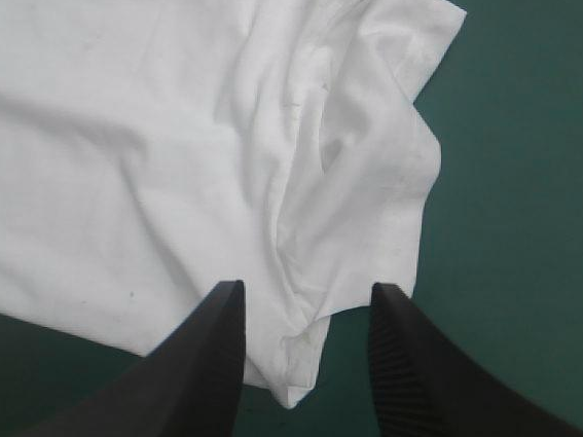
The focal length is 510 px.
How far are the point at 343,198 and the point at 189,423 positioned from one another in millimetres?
222

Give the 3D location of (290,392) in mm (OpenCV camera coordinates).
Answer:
(0, 94, 284)

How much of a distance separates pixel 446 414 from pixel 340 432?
0.779ft

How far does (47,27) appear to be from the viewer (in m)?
0.312

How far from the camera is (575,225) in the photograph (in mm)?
279

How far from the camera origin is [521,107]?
28.4cm

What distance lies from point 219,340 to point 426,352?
0.036m

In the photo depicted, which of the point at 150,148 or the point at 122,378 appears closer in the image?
the point at 122,378

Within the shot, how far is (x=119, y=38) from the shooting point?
0.308 meters

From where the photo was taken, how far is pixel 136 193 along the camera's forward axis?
0.993 feet

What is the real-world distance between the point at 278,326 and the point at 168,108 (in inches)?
5.61

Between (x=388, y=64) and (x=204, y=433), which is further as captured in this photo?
(x=388, y=64)

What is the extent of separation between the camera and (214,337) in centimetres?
9.2

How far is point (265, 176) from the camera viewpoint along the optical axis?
292mm

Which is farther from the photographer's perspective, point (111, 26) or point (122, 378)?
point (111, 26)

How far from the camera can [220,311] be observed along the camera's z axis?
0.102 metres

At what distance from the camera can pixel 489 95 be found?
286 mm

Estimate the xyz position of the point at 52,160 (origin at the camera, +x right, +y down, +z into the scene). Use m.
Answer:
(-0.143, -0.035, 0.309)

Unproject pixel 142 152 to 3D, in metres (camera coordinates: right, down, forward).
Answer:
(-0.089, -0.039, 0.303)

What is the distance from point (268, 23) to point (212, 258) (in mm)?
143

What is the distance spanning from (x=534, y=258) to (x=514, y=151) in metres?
0.060
